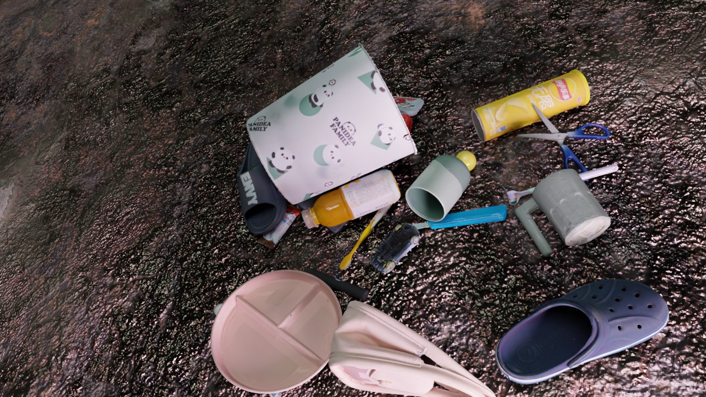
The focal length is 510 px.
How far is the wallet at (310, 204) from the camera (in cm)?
102.5
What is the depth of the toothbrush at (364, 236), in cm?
96.4
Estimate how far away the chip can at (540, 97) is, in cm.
99.0
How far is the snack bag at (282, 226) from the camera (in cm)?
102.2
